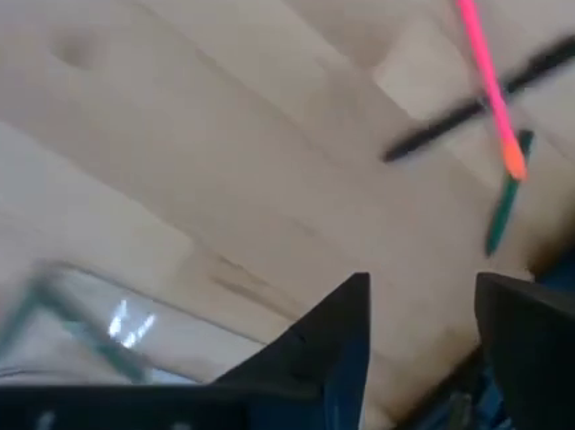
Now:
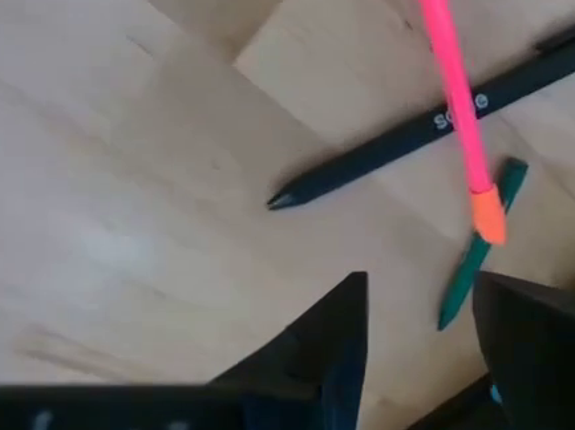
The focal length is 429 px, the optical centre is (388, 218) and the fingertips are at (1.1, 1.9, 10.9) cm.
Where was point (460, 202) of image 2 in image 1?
[497, 159]
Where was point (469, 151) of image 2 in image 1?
[502, 120]
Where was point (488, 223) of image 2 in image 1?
[514, 164]
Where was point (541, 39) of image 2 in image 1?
[531, 58]
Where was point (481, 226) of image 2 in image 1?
[510, 166]
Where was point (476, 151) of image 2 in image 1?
[506, 119]
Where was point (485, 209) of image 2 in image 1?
[512, 154]
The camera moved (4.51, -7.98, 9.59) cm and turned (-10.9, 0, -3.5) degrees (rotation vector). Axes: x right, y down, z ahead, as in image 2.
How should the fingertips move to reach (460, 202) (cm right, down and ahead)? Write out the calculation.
In image 1: (497, 159)
Lens distortion: small
With the camera's turn undone = (497, 159) rotated by (10.9, 0, 3.5) degrees = (508, 80)
Shift in y = 80 - 202 = -122 px
Pixels from centre = 80 - 218 = -138 px
Depth = (focal length * move down - pixels from centre * move ahead) / shift = (429 * (-7.98) - (-138) * 9.59) / (-122) = (-3423.42 - (-1323.42)) / (-122) = -2100 / (-122) = 17.2 cm
Right of the camera = (x - centre x) * depth / focal length = (460 - 388) * 17.2 / 429 = 2.9 cm
Down from the camera = (y - centre y) * depth / focal length = (202 - 218) * 17.2 / 429 = -0.6 cm
Offset = (right, down, depth) - fingertips = (2.9, -0.6, 17.2) - (1.1, 1.9, 10.9) = (1.8, -2.5, 6.3) cm
If I closed now, would that point be between the fingertips? no
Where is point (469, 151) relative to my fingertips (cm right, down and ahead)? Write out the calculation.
In image 1: (502, 120)
Lens distortion: small
With the camera's turn undone = (502, 120) rotated by (10.9, 0, 3.5) degrees = (518, 37)
Shift in y = 37 - 151 = -114 px
Pixels from centre = 37 - 218 = -181 px
Depth = (focal length * move down - pixels from centre * move ahead) / shift = (429 * (-7.98) - (-181) * 9.59) / (-114) = (-3423.42 - (-1735.79)) / (-114) = -1687.63 / (-114) = 14.8 cm
Right of the camera = (x - centre x) * depth / focal length = (469 - 388) * 14.8 / 429 = 2.8 cm
Down from the camera = (y - centre y) * depth / focal length = (151 - 218) * 14.8 / 429 = -2.3 cm
Offset = (right, down, depth) - fingertips = (2.8, -2.3, 14.8) - (1.1, 1.9, 10.9) = (1.7, -4.2, 3.9) cm
If I closed now, would that point be between the fingertips? no
